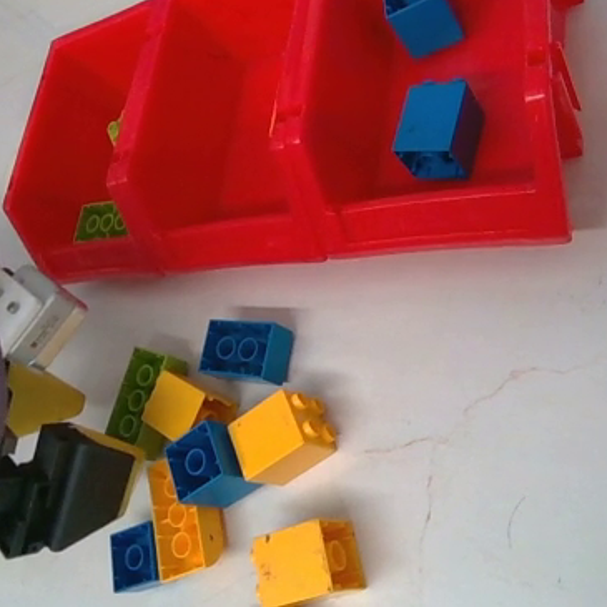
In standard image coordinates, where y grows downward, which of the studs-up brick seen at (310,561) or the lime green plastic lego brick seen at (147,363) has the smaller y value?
the lime green plastic lego brick

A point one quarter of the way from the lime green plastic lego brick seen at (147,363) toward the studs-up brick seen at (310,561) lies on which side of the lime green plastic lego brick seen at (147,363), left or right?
right

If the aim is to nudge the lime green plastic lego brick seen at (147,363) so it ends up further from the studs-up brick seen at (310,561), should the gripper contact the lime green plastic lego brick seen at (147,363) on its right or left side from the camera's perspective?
right

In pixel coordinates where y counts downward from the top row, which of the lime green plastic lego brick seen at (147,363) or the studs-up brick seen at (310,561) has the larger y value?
the studs-up brick

